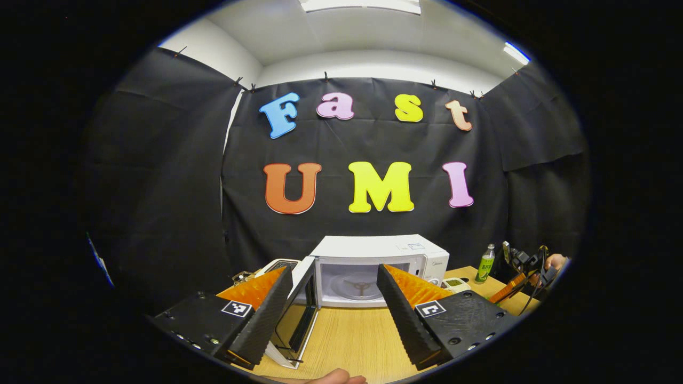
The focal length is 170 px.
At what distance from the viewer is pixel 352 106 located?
85.8cm

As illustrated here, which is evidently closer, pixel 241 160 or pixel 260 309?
pixel 260 309

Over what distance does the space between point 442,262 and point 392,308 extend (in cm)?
39.2

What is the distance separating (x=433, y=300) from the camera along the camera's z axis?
72 mm

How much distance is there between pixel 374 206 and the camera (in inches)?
31.89

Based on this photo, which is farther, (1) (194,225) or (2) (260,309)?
(1) (194,225)

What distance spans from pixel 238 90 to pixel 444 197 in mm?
1461

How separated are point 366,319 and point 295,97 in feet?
4.138

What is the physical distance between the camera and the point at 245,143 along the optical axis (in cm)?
82.0

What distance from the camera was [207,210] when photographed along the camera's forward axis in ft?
2.176

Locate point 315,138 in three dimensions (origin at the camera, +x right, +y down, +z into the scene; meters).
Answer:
(-0.127, -0.338, 0.858)

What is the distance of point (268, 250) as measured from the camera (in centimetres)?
78.0

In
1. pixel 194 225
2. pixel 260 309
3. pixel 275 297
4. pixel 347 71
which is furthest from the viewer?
pixel 347 71

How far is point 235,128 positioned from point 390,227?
1076 mm

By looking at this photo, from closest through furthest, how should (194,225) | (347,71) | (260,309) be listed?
(260,309), (194,225), (347,71)

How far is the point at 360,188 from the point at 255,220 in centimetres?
56.4

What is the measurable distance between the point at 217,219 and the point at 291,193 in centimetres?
43.6

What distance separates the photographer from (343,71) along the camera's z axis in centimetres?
89.2

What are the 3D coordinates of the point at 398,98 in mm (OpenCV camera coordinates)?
(363, -668, 840)

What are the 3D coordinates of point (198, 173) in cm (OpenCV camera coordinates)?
(-68.5, -11.8, 61.9)

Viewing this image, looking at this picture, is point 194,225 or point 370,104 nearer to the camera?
point 194,225

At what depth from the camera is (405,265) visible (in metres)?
0.406

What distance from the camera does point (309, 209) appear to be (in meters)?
0.809
